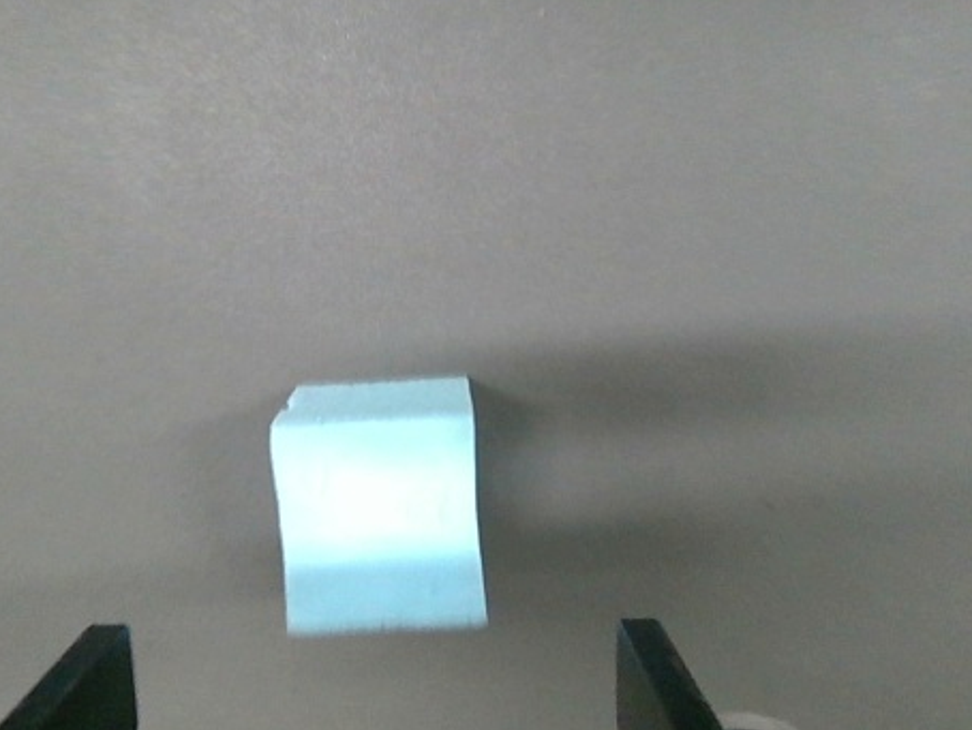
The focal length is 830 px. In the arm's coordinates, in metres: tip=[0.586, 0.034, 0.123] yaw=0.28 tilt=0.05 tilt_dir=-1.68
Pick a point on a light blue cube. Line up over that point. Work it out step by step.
Light blue cube: pixel (373, 459)
Going straight down, the gripper lands at: (398, 552)
Offset right in the image ≈ -0.007 m
Offset up in the image ≈ 0.027 m
Image right, in the arm's axes = (cos(yaw), sin(yaw)) = (cos(0.28), sin(0.28)) = (0.961, 0.276)
Image up, in the arm's axes = (-sin(yaw), cos(yaw)) = (-0.276, 0.961)
Move = offset right × image right + offset up × image up = -0.007 × (0.961, 0.276) + 0.027 × (-0.276, 0.961) = (-0.014, 0.024) m
Goal = tip + move = (0.586, 0.034) + (-0.014, 0.024) = (0.572, 0.058) m
Distance to move = √((-0.014)² + 0.024²) = 0.028 m
Lined up to begin with (within 0.02 m)? 0.028 ≥ 0.02, so no
